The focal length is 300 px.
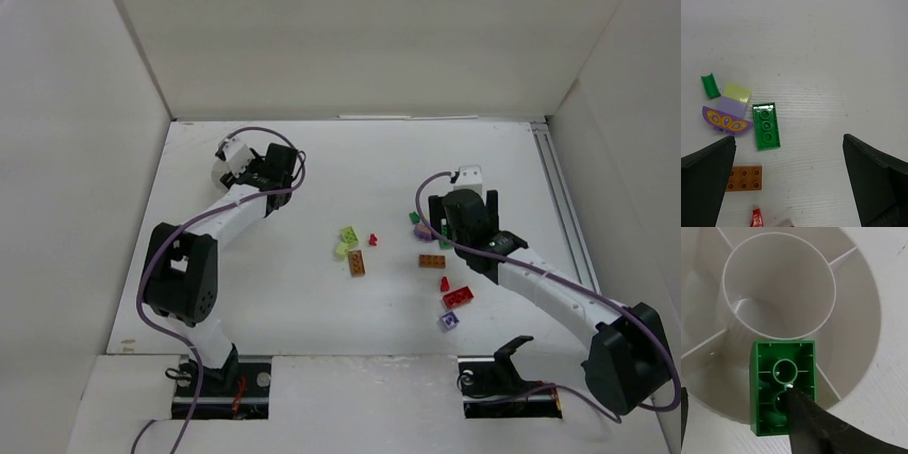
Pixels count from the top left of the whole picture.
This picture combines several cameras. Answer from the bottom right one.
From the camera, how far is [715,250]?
23.0cm

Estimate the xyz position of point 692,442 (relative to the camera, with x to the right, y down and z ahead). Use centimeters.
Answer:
(-8.3, 8.3, 23.4)

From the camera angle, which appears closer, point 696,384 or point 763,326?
point 696,384

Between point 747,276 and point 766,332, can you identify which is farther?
point 766,332

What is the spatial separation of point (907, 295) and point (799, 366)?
0.723 feet

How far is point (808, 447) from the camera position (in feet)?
0.320

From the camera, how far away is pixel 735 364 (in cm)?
25.0

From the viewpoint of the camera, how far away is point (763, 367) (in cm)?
15.0

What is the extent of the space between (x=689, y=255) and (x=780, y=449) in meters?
0.174

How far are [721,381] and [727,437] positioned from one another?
1.88 inches

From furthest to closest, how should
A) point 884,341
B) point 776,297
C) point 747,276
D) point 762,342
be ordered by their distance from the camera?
point 884,341, point 776,297, point 747,276, point 762,342

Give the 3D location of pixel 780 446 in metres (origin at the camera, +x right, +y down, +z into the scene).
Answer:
(-0.012, 0.091, 0.256)

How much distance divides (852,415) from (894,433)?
0.045 meters

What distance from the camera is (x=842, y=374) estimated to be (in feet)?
0.702

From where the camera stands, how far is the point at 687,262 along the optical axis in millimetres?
225

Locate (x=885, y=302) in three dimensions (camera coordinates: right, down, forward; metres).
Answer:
(0.090, -0.038, 0.327)

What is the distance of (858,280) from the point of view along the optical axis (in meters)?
0.223

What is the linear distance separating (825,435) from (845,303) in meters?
0.161

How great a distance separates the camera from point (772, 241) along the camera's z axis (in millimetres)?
184

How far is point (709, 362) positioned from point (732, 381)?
2.5 cm

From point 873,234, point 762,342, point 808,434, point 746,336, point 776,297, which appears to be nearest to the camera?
point 808,434

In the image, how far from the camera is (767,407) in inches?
5.85

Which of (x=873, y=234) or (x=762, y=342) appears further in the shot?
(x=873, y=234)
